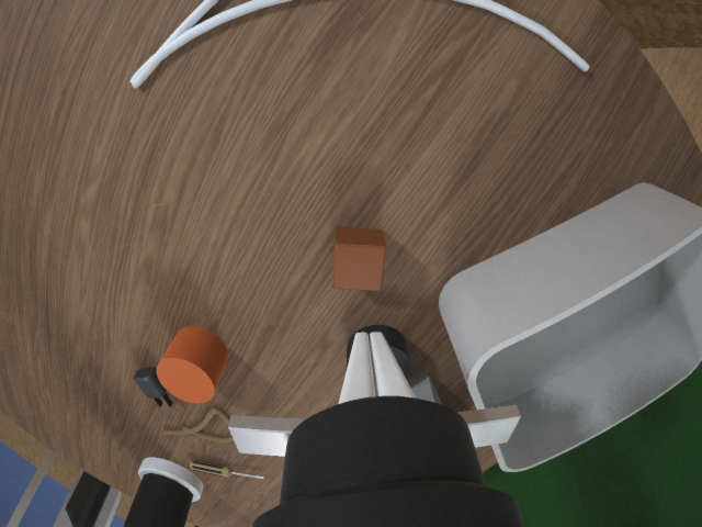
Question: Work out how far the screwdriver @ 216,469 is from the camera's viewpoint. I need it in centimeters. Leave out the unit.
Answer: 33.0

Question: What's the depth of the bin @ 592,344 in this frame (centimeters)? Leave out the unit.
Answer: 25.7

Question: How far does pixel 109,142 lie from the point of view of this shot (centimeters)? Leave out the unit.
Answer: 18.4

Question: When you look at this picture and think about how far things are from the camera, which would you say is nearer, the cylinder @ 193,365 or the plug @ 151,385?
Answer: cylinder

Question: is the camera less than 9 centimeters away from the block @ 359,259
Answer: No.

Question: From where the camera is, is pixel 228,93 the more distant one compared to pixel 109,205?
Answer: No.

